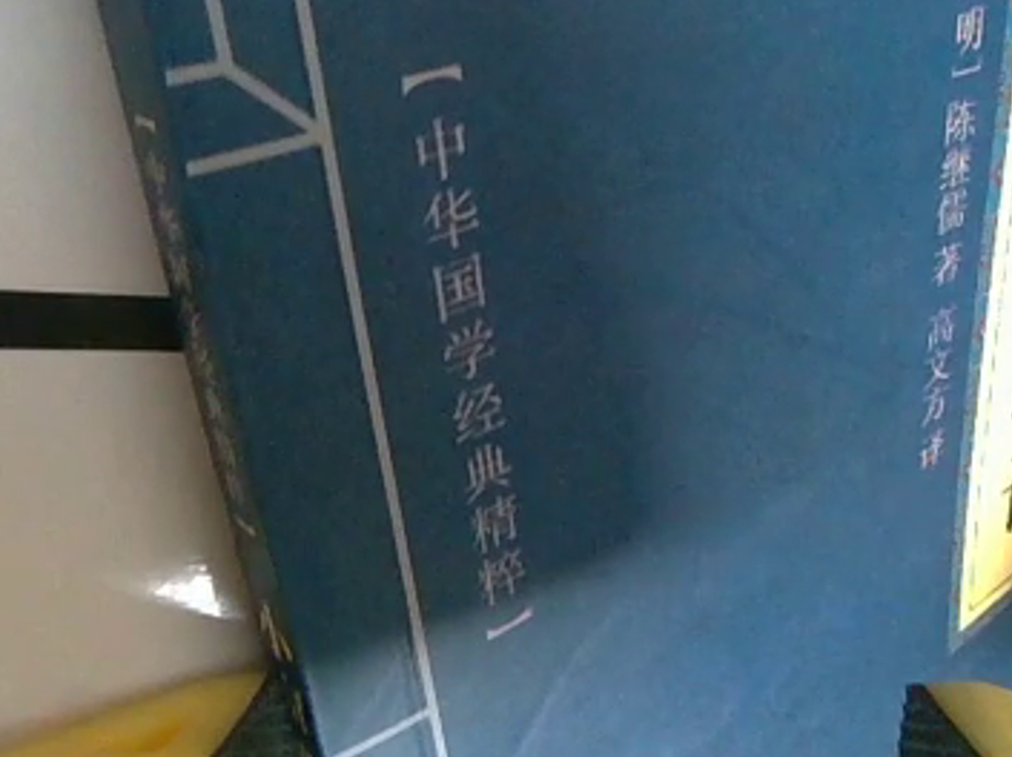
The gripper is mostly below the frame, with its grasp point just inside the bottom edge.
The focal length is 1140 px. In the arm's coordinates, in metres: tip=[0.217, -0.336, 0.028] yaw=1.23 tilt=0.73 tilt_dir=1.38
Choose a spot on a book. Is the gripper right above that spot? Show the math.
Book: at (657, 187)
Where the gripper would land: (537, 685)
Offset right in the image ≈ 0.011 m
Offset up in the image ≈ 0.043 m
Image right, in the arm's axes = (cos(yaw), sin(yaw)) = (cos(1.23), sin(1.23)) = (0.334, 0.942)
Image up, in the arm's axes = (-sin(yaw), cos(yaw)) = (-0.942, 0.334)
Move = offset right · image right + offset up · image up = 0.011 · (0.334, 0.942) + 0.043 · (-0.942, 0.334) = (-0.037, 0.025) m
Target = tip + move = (0.217, -0.336) + (-0.037, 0.025) = (0.180, -0.311) m
Distance to move = √((-0.037)² + 0.025²) = 0.045 m
Lined up (within 0.02 m)? 0.045 ≥ 0.02, so no
